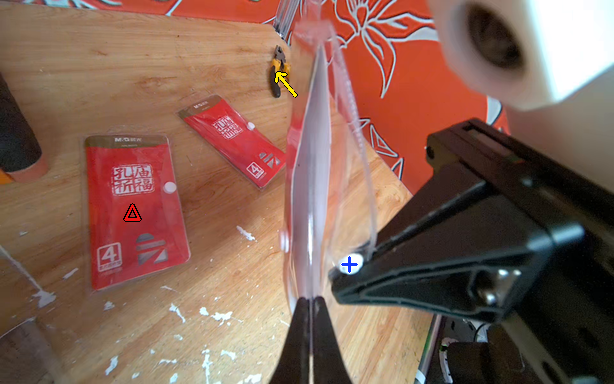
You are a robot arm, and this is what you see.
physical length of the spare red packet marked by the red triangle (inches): 6.4
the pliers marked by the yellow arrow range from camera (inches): 19.1
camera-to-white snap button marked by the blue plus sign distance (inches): 3.9
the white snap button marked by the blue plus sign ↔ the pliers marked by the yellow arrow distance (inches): 18.9
